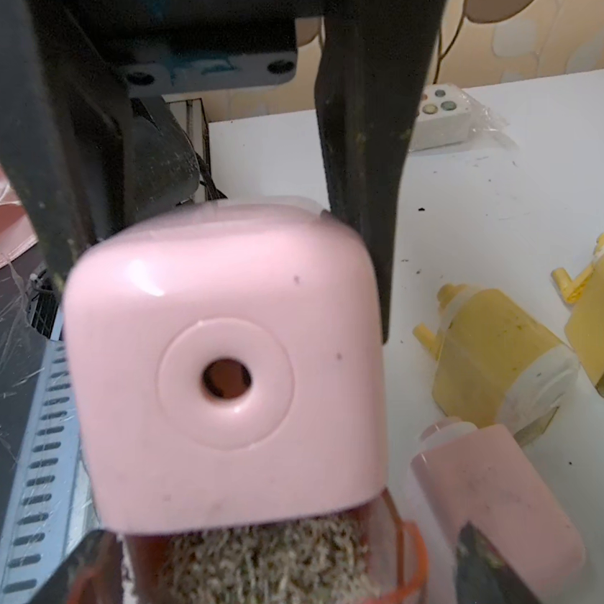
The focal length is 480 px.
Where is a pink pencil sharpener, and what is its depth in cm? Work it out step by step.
Location: (218, 308)
Opposite edges: (72, 381), (380, 346)
Apparent span = √((380 - 72)² + (381 - 346)²) = 310 px
Real span ≈ 4.8 cm
Distance from the camera = focal length × real span / apparent span = 480 × 4.8 / 310 = 7.4 cm
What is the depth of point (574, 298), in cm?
35.7
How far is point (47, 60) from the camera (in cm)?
8.4
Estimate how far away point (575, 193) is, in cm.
46.1
